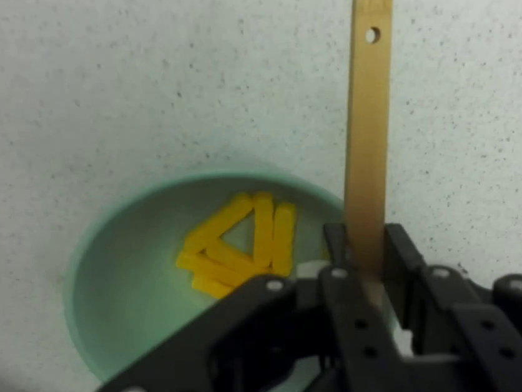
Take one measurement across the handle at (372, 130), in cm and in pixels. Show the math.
True size ~ 1.4 cm
Edge pixels: (347, 130), (387, 131)
Size in pixels = sqrt((387 - 347)**2 + (131 - 130)**2) = 40 px
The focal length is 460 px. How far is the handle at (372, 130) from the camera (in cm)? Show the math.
Depth = focal length * true size / size in pixels = 460 * 1.4 / 40 = 16.1 cm
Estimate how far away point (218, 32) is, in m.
0.253
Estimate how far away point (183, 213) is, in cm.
29.5
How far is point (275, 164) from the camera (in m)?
0.292
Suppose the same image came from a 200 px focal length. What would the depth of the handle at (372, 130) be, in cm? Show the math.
Depth = focal length * true size / size in pixels = 200 * 1.4 / 40 = 7.0 cm
